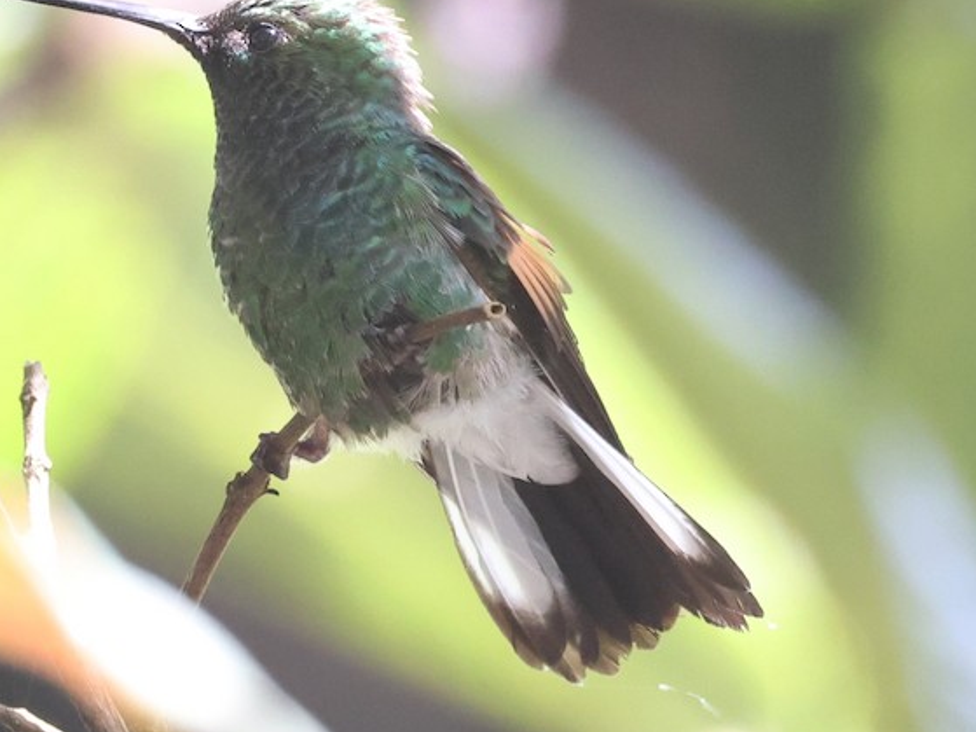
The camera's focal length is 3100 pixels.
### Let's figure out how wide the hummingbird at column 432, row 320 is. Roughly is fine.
3 centimeters.

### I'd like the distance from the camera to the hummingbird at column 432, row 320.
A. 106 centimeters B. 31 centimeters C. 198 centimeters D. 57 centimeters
B

